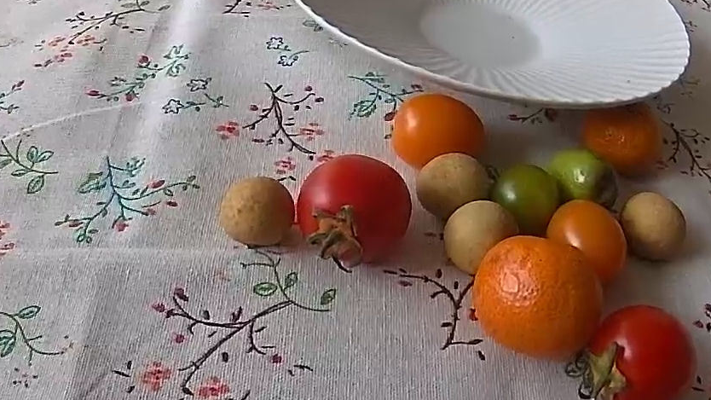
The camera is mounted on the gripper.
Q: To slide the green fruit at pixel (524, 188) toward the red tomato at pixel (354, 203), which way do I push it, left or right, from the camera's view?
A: left
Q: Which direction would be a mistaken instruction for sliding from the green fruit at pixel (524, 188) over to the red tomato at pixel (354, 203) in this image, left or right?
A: right
